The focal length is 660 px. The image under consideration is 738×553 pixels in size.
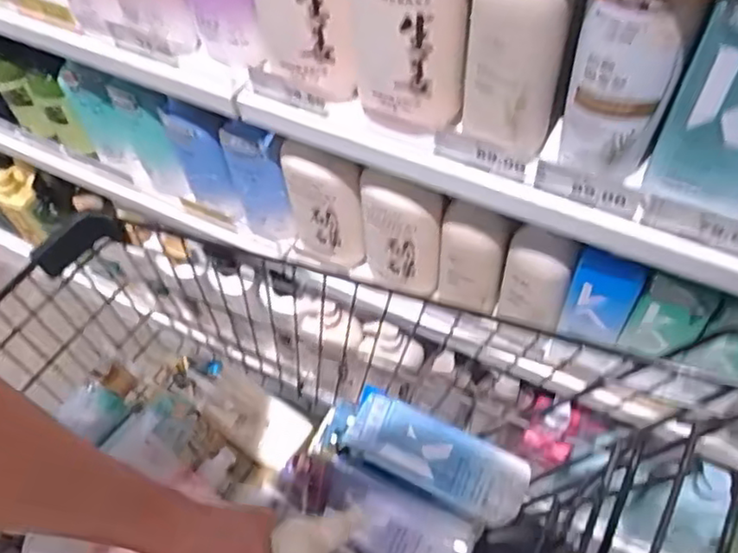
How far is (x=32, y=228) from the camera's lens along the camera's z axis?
1268 mm

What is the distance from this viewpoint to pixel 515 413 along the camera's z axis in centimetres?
90.7

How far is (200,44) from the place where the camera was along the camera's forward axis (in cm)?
70.6

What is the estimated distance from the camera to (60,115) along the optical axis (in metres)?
0.981

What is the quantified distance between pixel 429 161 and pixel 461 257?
0.157 m

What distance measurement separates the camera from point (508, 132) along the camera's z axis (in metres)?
0.568

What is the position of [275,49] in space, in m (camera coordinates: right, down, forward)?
(-0.092, -0.223, 0.649)

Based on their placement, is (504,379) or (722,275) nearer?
(722,275)

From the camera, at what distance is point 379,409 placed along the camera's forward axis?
2.295ft

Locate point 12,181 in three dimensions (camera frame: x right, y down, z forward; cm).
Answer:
(-68.6, -18.4, 126.8)

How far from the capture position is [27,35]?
0.809 meters

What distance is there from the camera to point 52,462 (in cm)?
41.1

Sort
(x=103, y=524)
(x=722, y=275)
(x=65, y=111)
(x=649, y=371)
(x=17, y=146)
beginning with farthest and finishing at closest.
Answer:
(x=17, y=146) > (x=65, y=111) > (x=722, y=275) > (x=649, y=371) > (x=103, y=524)

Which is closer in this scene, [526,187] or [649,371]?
[649,371]

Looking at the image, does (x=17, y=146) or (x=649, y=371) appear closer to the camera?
(x=649, y=371)

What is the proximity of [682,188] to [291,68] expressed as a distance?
14.66 inches

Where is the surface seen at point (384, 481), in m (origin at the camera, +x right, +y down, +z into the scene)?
(0.017, 0.214, 0.687)

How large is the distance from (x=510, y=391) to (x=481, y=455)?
0.769 ft

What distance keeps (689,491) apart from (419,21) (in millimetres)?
684

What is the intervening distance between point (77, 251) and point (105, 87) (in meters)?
0.287

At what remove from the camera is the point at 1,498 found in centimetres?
38.6

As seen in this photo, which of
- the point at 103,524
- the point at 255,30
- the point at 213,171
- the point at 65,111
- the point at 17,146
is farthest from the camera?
the point at 17,146

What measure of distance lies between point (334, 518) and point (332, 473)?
102 mm
